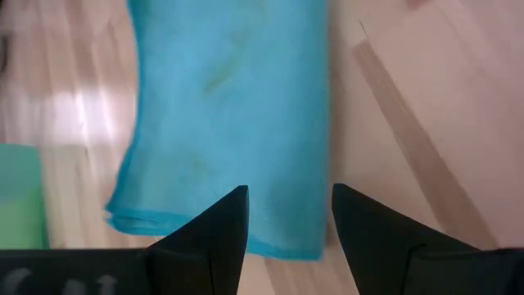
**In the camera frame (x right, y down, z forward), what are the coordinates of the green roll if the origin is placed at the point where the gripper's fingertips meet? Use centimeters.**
-30.4, 5.2, 21.0

